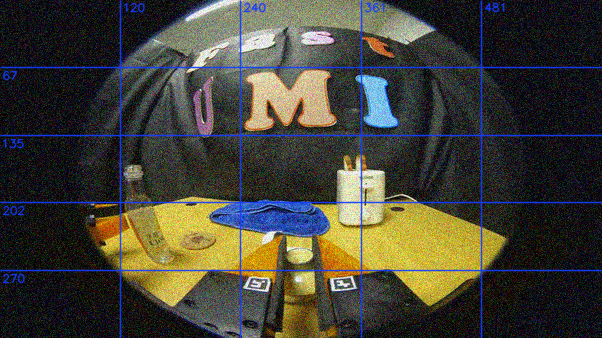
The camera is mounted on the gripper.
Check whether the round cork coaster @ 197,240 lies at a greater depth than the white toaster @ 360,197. no
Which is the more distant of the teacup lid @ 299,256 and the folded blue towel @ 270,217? folded blue towel
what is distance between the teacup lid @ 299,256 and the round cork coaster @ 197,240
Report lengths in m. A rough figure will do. 0.29
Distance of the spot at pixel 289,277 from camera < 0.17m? yes
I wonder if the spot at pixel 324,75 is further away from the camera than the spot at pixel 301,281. yes
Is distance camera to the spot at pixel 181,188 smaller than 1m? yes
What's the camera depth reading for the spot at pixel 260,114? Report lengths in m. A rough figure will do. 0.56
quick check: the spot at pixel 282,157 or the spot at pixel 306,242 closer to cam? spot at pixel 306,242
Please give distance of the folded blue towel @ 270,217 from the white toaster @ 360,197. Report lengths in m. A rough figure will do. 0.27
